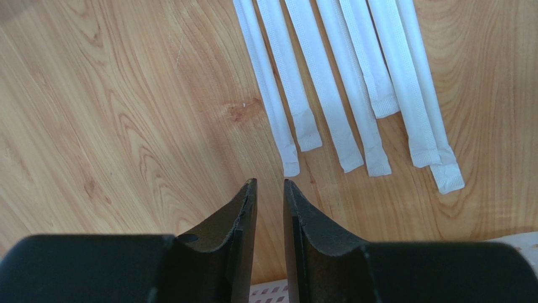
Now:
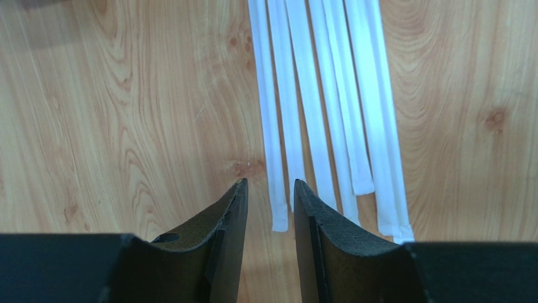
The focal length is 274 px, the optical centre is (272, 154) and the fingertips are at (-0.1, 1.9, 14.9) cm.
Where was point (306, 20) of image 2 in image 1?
out of view
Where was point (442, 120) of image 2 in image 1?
out of view
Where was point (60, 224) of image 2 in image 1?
[85, 200]
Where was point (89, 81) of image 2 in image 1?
[62, 45]
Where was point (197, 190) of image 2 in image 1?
[198, 145]
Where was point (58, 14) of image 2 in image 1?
out of view
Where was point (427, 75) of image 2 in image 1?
out of view
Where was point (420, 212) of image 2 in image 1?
[463, 127]
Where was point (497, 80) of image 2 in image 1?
out of view
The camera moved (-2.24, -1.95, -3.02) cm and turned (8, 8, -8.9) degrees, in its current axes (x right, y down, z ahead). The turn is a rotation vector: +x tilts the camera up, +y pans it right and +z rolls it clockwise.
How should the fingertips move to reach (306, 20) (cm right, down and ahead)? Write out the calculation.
Match in image 1: out of view, so can't triangulate
Depth ≈ 17.4 cm
Right of the camera = (x - centre x) × depth / focal length = (306 - 272) × 17.4 / 274 = 2.2 cm
Down from the camera = (y - centre y) × depth / focal length = (20 - 154) × 17.4 / 274 = -8.5 cm
From the fingertips = (right, down, depth) - fingertips = (2.2, -8.5, 17.4) - (-0.1, 1.9, 14.9) = (2.3, -10.4, 2.5) cm
Is that point where the fingertips would close? no
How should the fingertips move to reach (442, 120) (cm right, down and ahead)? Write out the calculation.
Match in image 1: out of view, so can't triangulate
Depth ≈ 17.7 cm
Right of the camera = (x - centre x) × depth / focal length = (442 - 272) × 17.7 / 274 = 11.0 cm
Down from the camera = (y - centre y) × depth / focal length = (120 - 154) × 17.7 / 274 = -2.2 cm
From the fingertips = (right, down, depth) - fingertips = (11.0, -2.2, 17.7) - (-0.1, 1.9, 14.9) = (11.1, -4.1, 2.8) cm
Is that point where the fingertips would close? no
